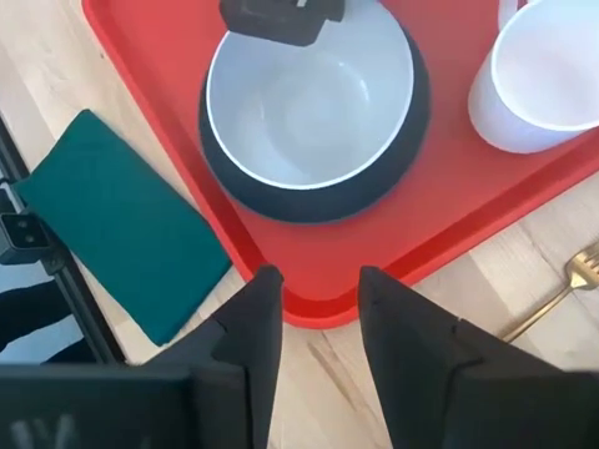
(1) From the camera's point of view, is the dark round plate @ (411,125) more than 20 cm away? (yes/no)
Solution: Yes.
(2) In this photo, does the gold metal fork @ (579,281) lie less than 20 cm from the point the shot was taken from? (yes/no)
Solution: No.
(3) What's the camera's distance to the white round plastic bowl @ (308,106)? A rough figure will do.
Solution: 34 cm.
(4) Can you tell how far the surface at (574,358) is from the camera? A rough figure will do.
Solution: 33 cm.
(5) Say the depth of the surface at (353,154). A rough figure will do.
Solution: 33 cm.
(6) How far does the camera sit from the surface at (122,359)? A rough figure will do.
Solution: 40 cm.
